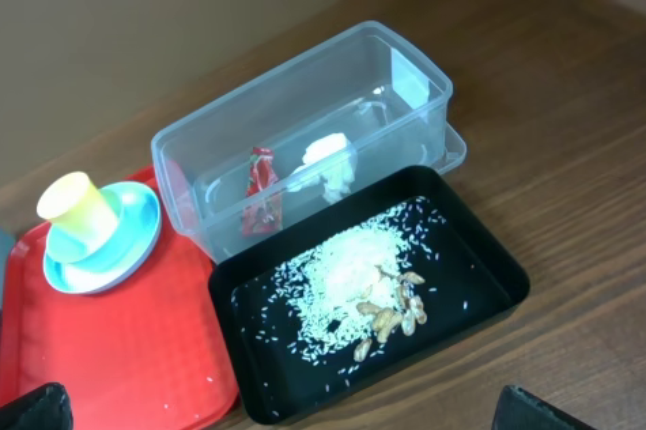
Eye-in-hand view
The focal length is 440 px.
Quick one: is the black tray seen at <478, 276> under 10 cm wide?
No
Between the red tray seen at <127, 344> and the black tray seen at <478, 276>, how far is it? No need to be exact.
Roughly 38 cm
Which one is less deep in the scene, the red tray seen at <127, 344> or the black tray seen at <478, 276>?
The black tray
